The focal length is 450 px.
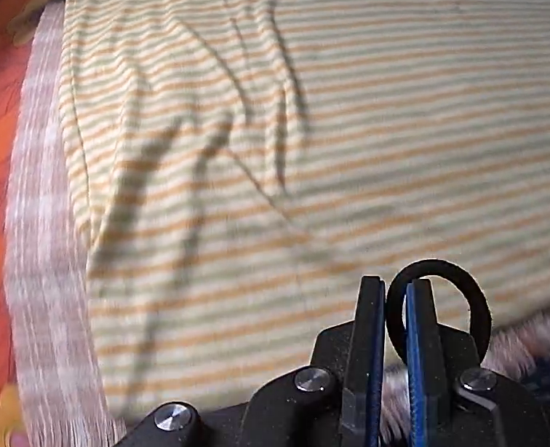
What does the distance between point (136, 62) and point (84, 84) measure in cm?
3.9

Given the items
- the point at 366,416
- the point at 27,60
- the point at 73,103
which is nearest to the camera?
the point at 366,416

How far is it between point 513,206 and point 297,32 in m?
0.177

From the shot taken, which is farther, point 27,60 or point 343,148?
point 27,60

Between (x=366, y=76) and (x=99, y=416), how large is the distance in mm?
243

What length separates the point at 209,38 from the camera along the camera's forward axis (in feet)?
0.919

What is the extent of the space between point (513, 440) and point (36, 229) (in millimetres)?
253

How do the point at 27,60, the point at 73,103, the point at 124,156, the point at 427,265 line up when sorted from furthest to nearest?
the point at 27,60
the point at 73,103
the point at 124,156
the point at 427,265

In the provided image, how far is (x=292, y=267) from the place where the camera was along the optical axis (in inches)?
8.47

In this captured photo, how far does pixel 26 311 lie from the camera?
0.220 meters

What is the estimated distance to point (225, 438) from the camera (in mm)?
74

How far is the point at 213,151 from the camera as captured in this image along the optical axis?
0.785ft

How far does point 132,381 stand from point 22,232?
4.44 inches

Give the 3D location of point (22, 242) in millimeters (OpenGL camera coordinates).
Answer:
(-151, -15, -235)

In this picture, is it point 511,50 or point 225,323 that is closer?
point 225,323

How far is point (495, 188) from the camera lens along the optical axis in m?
0.226

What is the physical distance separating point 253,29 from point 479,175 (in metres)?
0.174

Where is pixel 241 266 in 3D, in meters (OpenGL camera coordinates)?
(-0.017, -0.020, -0.217)

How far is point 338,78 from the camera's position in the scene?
0.262 metres

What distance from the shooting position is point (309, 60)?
0.882ft

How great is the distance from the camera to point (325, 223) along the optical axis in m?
0.223

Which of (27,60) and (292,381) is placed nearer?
(292,381)

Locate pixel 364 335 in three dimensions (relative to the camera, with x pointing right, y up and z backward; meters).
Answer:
(0.018, -0.024, -0.092)
